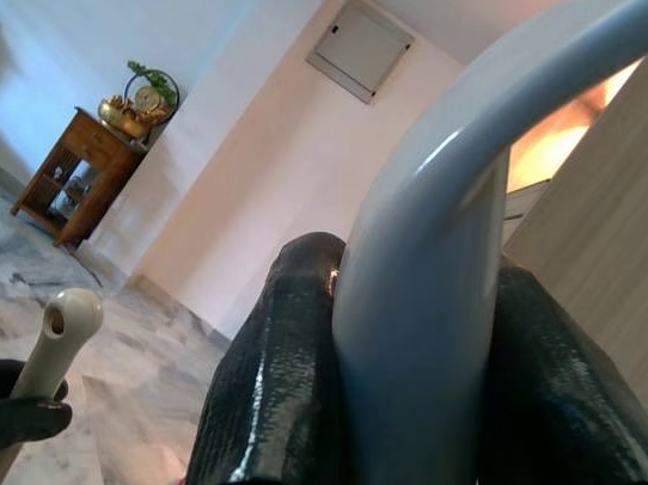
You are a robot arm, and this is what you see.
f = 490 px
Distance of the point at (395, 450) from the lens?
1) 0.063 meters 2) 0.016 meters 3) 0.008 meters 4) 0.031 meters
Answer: 1)
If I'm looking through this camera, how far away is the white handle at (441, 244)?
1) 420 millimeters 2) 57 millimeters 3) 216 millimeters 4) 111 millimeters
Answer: 2)
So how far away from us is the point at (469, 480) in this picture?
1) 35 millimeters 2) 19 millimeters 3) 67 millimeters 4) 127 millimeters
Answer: 3)
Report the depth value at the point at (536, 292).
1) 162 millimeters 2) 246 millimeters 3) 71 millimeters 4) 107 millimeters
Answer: 3)
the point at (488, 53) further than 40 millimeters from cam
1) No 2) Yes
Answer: 2)
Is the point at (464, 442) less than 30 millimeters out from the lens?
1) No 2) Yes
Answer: 1)
